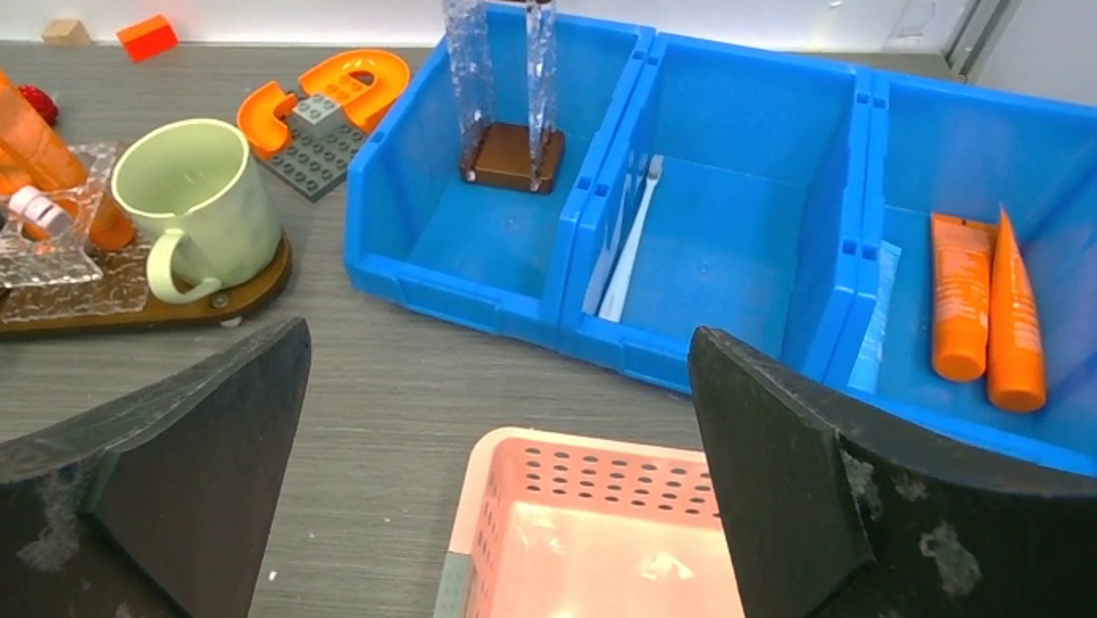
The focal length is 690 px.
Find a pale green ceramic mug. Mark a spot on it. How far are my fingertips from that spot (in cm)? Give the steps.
Where the fingertips would meet: pixel (492, 342), depth: about 14.9 cm
Pale green ceramic mug: pixel (188, 183), depth: about 48.5 cm
Ahead = object depth - fingertip depth = 48.5 - 14.9 = 33.6 cm
Right of the fingertips: about -22.3 cm
Down from the fingertips: about -7.4 cm
Total distance = sqrt(ahead^2 + right^2 + down^2) = sqrt(33.6^2 + (-22.3)^2 + (-7.4)^2) = 41.0 cm
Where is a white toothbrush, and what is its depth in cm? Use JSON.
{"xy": [618, 289], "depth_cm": 49.0}
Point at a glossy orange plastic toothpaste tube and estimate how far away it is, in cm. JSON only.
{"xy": [964, 239], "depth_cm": 49.6}
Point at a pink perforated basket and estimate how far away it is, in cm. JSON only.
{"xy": [589, 560], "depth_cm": 38.4}
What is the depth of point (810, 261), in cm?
45.5
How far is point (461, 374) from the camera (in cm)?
46.5
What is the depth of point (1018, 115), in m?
0.447
